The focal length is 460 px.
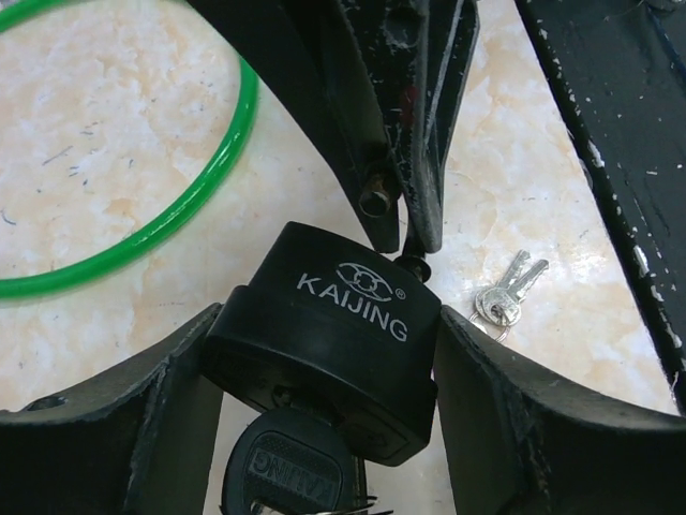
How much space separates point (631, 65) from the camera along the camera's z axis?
272 mm

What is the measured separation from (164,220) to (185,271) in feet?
0.113

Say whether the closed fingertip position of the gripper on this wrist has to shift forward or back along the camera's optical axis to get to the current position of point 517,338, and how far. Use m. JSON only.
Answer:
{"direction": "forward", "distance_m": 0.075}

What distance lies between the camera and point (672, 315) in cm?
21.6

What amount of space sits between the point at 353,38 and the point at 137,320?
21.4 centimetres

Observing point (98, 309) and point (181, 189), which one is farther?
point (181, 189)

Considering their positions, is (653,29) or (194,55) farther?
(194,55)

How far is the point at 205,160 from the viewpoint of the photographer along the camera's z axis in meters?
0.299

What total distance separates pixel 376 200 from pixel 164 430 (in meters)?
0.080

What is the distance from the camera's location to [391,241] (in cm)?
15.2

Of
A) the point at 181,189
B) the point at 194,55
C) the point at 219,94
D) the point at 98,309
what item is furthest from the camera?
the point at 194,55

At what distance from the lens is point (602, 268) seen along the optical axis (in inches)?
9.12

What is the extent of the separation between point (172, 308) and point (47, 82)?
0.238 metres

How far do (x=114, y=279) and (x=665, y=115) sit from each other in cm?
32.7

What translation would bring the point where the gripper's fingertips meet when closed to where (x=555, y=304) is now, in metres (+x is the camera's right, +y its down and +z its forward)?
(0.108, 0.003, 0.079)

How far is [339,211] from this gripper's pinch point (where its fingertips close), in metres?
0.127

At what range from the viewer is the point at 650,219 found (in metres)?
0.235

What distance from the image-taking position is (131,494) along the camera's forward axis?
0.238 ft

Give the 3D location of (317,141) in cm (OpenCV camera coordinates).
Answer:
(-0.7, -3.2, 12.8)

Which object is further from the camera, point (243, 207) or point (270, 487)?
point (243, 207)

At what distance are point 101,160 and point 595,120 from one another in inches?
12.33

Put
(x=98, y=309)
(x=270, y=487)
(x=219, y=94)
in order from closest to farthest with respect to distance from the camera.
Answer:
(x=270, y=487)
(x=98, y=309)
(x=219, y=94)

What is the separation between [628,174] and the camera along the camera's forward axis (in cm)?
24.7

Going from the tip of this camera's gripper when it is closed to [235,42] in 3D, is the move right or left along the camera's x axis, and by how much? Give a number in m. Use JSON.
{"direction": "left", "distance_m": 0.021}

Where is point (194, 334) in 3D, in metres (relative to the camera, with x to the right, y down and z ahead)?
(-0.037, 0.019, 0.113)

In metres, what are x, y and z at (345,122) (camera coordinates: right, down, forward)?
(0.001, -0.035, 0.122)

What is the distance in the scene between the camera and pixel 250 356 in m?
0.100
